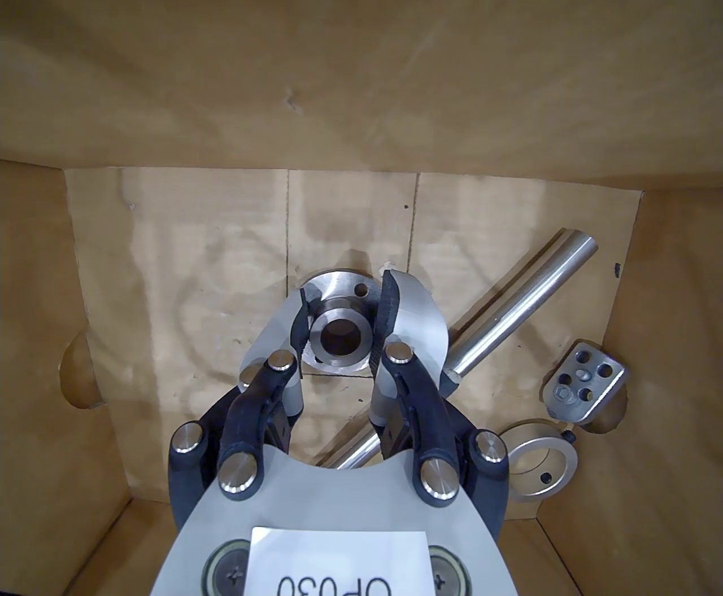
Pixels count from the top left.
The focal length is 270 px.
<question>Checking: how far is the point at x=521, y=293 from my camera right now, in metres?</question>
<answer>That's 0.141 m.</answer>
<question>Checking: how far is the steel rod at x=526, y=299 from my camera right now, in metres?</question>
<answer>That's 0.139 m.</answer>
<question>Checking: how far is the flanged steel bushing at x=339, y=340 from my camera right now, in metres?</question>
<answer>That's 0.127 m.</answer>
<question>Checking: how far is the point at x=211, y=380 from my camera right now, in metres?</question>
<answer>That's 0.173 m.</answer>
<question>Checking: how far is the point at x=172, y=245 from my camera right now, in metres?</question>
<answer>That's 0.154 m.</answer>
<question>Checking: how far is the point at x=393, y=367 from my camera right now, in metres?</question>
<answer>That's 0.085 m.</answer>
